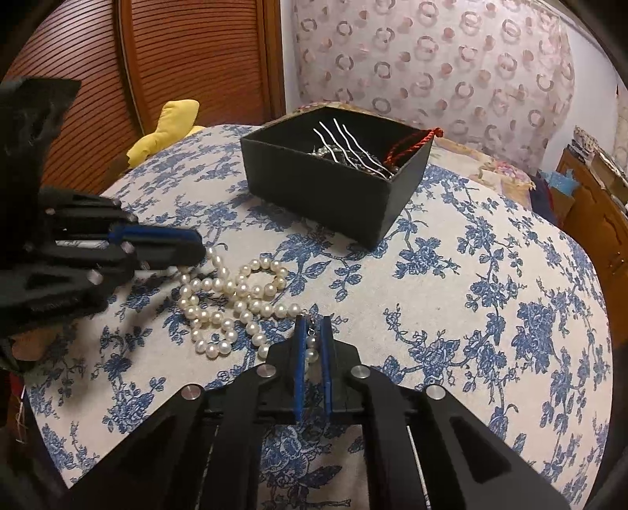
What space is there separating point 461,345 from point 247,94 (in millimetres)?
1272

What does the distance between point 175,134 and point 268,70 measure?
84.0 centimetres

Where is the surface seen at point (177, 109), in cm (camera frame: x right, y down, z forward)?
(-34.6, -39.7, 45.0)

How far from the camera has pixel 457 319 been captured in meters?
0.131

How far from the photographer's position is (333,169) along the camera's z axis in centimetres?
14.1

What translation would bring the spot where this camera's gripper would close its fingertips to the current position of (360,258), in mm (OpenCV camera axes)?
(32, -41, 35)

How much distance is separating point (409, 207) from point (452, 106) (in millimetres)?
1889

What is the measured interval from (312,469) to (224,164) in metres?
0.302

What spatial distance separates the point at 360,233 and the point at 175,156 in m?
0.316

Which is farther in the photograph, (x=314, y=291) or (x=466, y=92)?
(x=466, y=92)

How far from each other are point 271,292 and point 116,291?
133mm

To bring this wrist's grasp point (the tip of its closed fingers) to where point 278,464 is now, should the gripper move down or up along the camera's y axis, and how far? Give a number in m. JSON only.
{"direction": "down", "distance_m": 0.058}

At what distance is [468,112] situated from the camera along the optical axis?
4.201 feet

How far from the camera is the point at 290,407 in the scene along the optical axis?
6.7 centimetres

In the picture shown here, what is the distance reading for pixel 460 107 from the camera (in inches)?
50.55

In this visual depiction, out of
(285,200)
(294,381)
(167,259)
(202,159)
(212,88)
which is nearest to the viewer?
(294,381)

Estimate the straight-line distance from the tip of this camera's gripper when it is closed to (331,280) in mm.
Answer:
37

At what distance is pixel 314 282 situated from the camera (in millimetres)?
152

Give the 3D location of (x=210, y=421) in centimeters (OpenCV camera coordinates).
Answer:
(-3.3, 5.0, 6.1)

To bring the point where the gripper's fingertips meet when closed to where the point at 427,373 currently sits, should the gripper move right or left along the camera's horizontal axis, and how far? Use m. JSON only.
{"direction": "right", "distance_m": 0.061}

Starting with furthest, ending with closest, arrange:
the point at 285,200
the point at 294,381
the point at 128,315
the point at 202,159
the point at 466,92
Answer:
the point at 466,92
the point at 202,159
the point at 285,200
the point at 128,315
the point at 294,381

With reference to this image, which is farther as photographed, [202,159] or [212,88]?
[212,88]

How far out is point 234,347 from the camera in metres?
0.125

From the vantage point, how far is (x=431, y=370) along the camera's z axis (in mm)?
112

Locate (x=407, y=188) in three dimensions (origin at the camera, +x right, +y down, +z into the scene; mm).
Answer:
(75, -60, 174)

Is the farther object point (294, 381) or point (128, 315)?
point (128, 315)

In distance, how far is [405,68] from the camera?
1.280 meters
